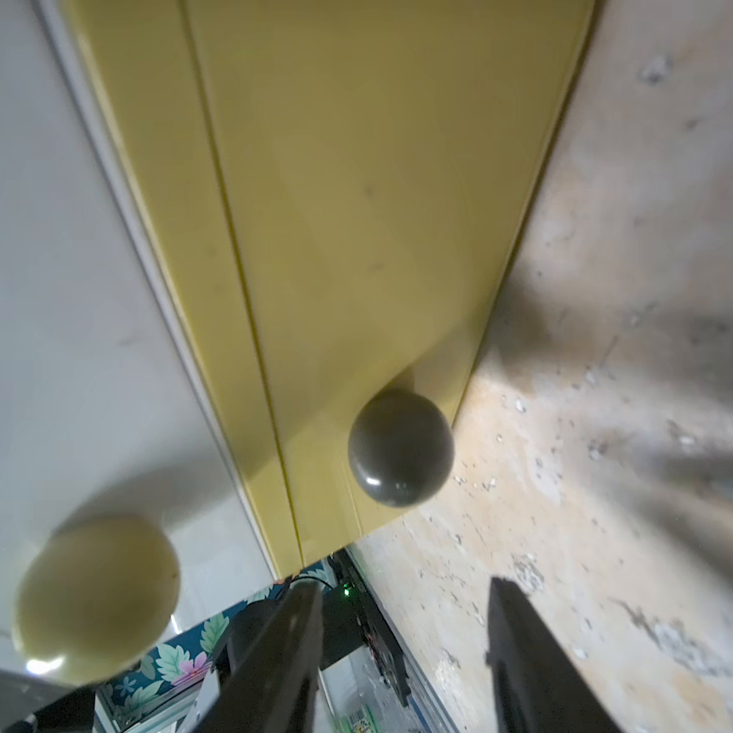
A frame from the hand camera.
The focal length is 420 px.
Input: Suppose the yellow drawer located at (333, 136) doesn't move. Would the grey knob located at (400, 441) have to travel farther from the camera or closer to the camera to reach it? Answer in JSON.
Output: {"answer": "closer"}
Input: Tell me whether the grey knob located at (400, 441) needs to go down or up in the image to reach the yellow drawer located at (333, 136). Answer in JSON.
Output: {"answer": "up"}
